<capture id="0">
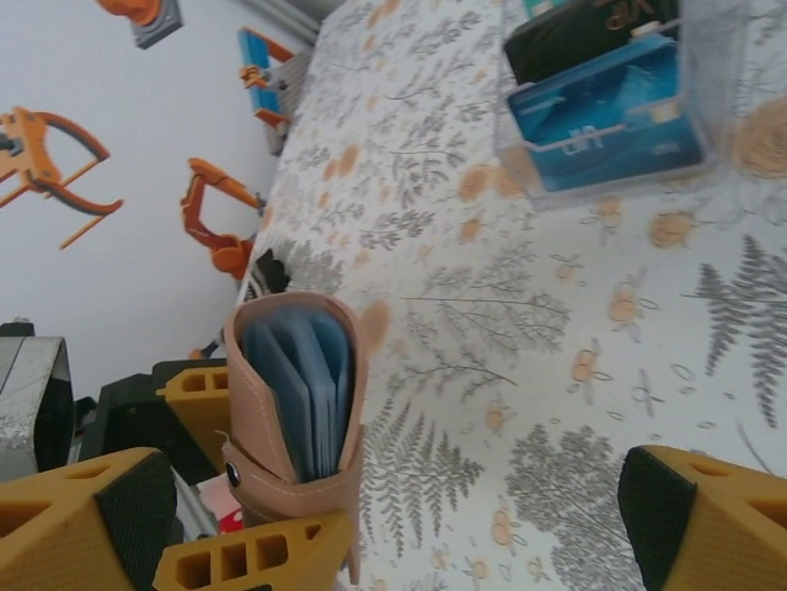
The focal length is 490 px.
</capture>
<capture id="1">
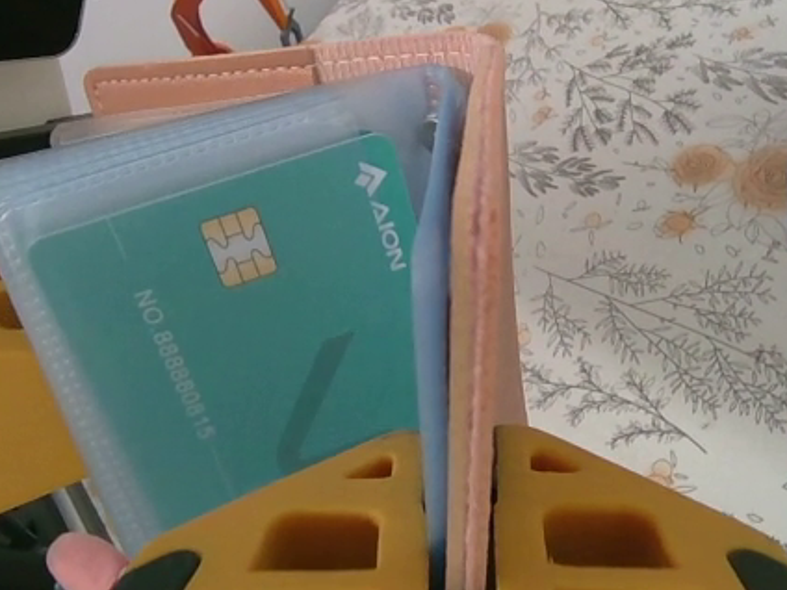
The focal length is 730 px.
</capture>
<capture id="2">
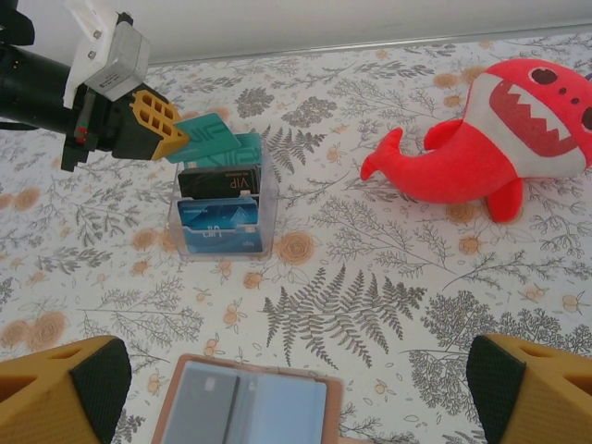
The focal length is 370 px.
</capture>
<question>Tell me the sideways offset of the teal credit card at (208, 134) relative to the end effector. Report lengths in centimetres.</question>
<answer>8.8 cm to the left.</answer>
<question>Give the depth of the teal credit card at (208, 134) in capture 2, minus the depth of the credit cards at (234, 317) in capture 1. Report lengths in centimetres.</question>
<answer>24.7 cm.</answer>
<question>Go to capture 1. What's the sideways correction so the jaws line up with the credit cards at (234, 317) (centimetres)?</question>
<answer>3.5 cm to the left.</answer>
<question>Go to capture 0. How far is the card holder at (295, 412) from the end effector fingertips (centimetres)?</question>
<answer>Roughly 7.1 cm.</answer>
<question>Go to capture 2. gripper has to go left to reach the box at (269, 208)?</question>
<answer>Yes.</answer>
